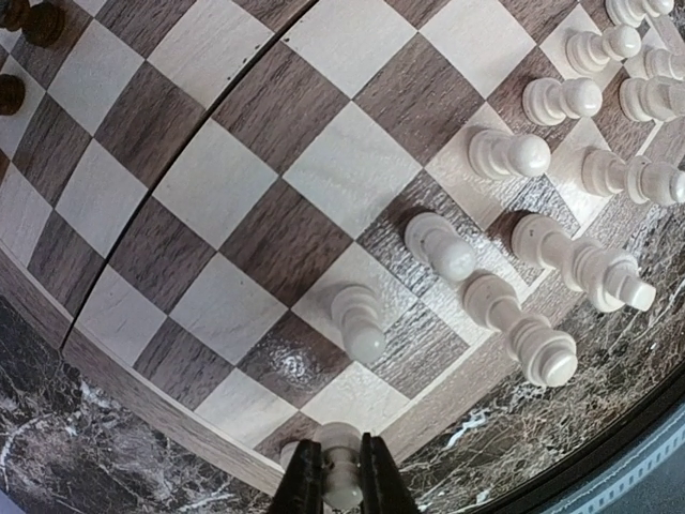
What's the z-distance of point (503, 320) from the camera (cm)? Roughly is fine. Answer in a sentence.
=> That's 10 centimeters.
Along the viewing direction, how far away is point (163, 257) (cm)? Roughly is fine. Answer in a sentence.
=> I'd say 11 centimeters.
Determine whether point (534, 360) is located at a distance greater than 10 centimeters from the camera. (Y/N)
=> N.
